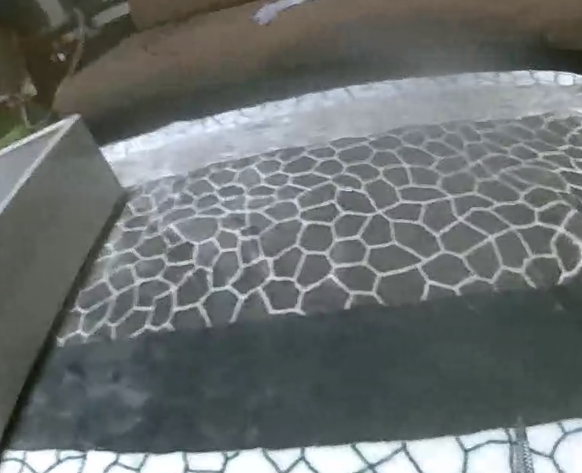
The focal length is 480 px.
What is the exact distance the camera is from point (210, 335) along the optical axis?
309 mm

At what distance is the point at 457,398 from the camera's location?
0.759 ft

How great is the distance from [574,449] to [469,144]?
299mm

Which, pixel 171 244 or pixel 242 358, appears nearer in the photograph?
pixel 242 358

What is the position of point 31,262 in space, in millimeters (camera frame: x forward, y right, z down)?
(332, -197, 13)

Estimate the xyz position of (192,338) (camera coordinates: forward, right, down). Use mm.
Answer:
(312, -65, 67)

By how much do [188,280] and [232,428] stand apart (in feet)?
0.47

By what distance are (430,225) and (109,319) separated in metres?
0.25

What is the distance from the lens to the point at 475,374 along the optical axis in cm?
24.0

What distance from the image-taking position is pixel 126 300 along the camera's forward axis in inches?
14.32

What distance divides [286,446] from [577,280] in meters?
0.21

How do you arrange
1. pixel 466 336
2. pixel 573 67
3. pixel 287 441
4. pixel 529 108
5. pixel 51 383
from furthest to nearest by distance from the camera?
1. pixel 573 67
2. pixel 529 108
3. pixel 51 383
4. pixel 466 336
5. pixel 287 441

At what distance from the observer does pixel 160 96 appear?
3.633 feet

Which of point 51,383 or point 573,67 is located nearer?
point 51,383

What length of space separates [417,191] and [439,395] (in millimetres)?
191

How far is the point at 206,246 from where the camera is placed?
15.49 inches

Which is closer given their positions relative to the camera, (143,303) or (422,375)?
(422,375)

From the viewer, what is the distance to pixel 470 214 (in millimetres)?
347

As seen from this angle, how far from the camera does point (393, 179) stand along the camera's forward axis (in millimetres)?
406

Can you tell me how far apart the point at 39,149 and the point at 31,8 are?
1.69 meters

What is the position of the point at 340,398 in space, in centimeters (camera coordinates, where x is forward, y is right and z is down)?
(24.9, 2.8, 8.6)

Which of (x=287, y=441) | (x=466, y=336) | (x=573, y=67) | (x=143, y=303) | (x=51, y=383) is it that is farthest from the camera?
(x=573, y=67)

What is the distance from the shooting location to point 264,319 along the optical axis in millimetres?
310
